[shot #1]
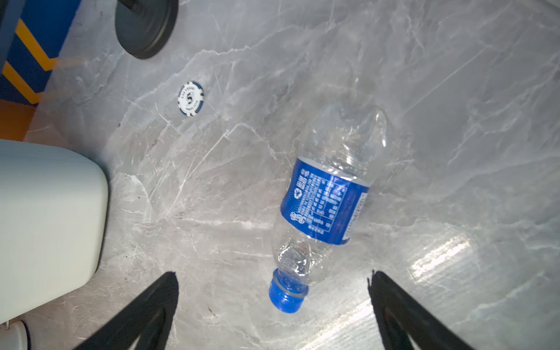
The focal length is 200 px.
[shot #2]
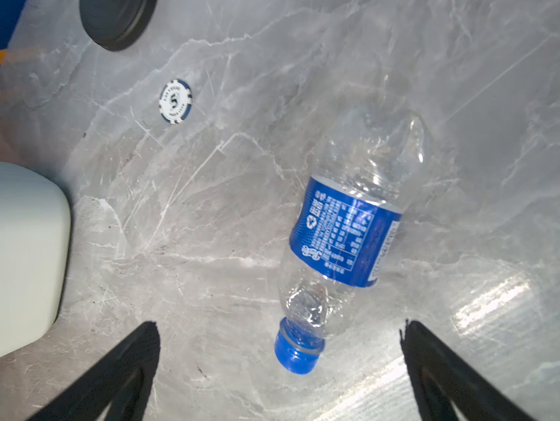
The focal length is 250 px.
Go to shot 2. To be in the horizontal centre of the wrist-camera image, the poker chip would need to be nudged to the right.
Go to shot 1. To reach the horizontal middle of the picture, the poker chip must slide right.
